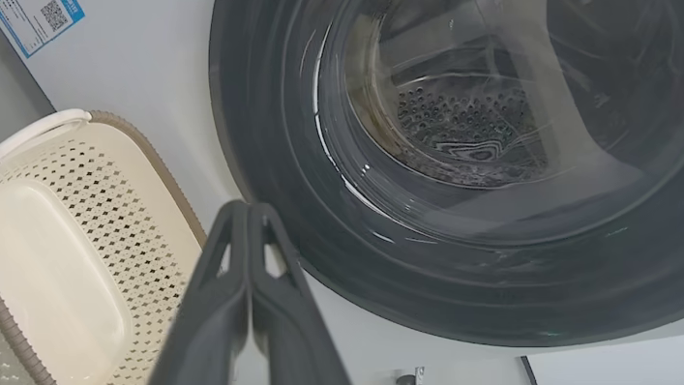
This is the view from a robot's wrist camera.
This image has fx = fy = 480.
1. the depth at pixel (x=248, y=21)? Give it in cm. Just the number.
32.0
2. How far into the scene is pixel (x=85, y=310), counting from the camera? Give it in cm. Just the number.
43.6
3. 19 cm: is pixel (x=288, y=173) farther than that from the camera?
Yep.
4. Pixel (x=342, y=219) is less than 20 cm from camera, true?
Nope.
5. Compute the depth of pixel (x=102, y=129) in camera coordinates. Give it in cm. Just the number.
39.9
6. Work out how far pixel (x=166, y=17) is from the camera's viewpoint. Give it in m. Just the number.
0.358
